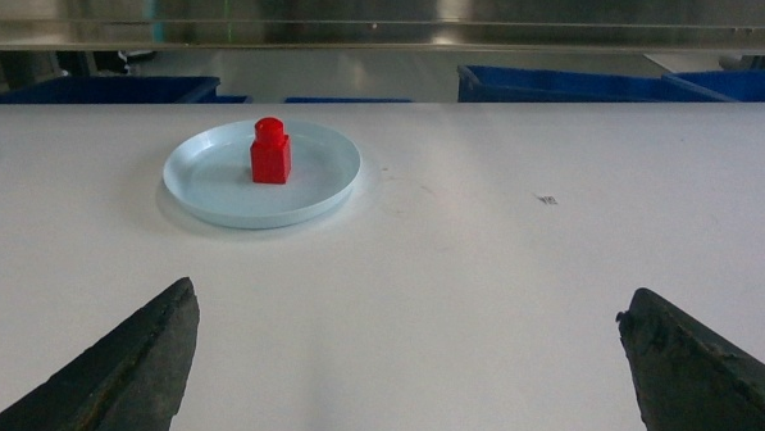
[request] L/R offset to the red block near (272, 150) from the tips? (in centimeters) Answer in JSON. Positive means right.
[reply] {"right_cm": -10}
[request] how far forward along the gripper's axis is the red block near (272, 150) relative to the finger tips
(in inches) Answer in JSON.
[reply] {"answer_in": 13}
